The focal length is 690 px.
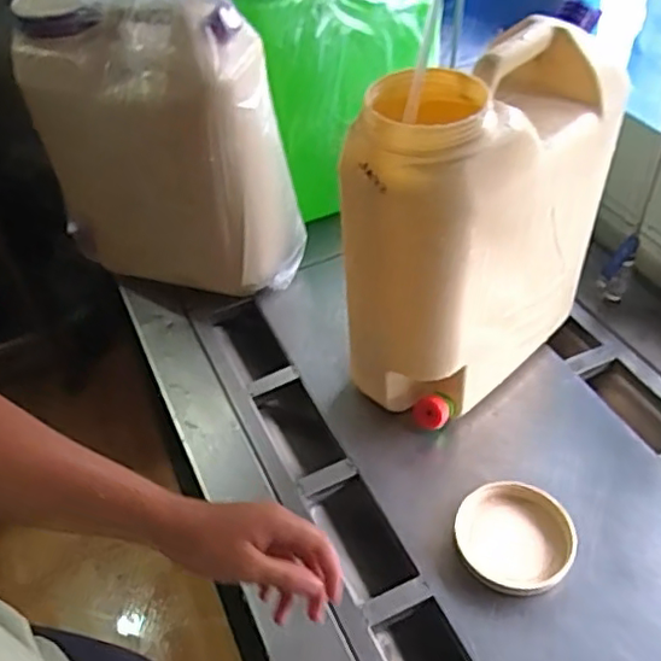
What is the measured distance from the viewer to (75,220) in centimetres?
113.3

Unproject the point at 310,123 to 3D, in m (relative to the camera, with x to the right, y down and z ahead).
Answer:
(-0.034, -0.345, 1.152)

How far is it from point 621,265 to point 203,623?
101.6cm

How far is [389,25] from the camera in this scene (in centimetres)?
110.1

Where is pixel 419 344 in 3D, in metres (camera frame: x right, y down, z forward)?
(0.099, 0.016, 0.785)

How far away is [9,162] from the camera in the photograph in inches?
77.90

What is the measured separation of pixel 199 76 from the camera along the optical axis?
0.860 metres

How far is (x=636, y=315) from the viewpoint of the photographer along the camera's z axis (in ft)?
3.546

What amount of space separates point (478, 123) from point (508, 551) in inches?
18.15

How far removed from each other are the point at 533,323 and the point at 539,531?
0.854 ft

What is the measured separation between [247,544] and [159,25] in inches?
26.94

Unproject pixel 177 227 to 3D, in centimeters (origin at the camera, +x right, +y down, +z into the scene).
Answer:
(-22.9, -15.4, 102.3)

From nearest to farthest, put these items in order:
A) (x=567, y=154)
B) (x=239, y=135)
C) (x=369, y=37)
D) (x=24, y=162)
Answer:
(x=567, y=154) < (x=239, y=135) < (x=369, y=37) < (x=24, y=162)

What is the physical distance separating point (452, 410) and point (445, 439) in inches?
1.99

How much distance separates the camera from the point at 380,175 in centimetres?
66.4

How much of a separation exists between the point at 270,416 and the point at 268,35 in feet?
1.878

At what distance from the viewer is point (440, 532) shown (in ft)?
2.651

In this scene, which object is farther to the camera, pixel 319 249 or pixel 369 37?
pixel 319 249

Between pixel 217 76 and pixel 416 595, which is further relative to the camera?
pixel 217 76

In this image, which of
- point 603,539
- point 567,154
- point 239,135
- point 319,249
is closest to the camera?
point 567,154

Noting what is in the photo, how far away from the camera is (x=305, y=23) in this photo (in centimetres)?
103.4

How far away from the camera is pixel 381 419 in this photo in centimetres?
95.0

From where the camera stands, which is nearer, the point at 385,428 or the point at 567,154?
the point at 567,154
